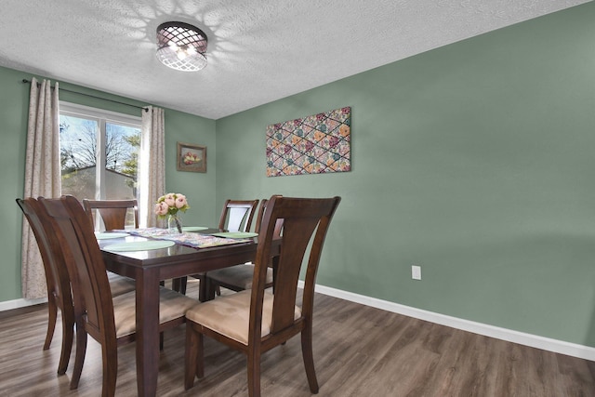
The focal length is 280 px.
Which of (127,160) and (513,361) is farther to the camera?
(127,160)

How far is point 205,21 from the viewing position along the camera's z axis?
6.70 ft

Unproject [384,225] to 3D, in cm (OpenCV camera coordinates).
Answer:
(83, 26, 267)

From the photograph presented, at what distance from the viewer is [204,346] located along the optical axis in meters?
1.94

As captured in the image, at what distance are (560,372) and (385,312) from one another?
117 cm

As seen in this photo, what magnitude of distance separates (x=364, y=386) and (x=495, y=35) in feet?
8.56

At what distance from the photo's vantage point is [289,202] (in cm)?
109

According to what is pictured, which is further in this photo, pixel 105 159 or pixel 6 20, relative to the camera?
pixel 105 159

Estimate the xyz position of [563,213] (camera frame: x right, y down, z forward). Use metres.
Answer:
(1.79, 0.10, 1.87)

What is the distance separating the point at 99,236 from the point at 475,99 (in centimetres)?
296

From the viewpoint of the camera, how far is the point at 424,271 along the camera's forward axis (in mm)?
2426

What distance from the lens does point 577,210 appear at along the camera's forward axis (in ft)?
6.01

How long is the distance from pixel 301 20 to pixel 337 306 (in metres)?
2.46

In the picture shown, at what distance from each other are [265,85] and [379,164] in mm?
1571

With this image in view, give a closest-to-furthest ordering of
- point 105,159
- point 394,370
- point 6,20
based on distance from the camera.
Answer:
point 394,370 < point 6,20 < point 105,159

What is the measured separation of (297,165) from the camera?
335 centimetres

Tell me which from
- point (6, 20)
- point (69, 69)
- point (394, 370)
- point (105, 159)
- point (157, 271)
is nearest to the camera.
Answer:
point (157, 271)

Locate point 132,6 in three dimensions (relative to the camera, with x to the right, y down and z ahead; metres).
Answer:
(-1.10, -1.29, 1.86)

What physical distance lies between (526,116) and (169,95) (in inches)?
142

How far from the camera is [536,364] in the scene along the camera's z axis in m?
1.72

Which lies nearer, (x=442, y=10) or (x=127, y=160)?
(x=442, y=10)

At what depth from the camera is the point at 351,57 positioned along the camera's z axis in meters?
2.55

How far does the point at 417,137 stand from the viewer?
8.14ft
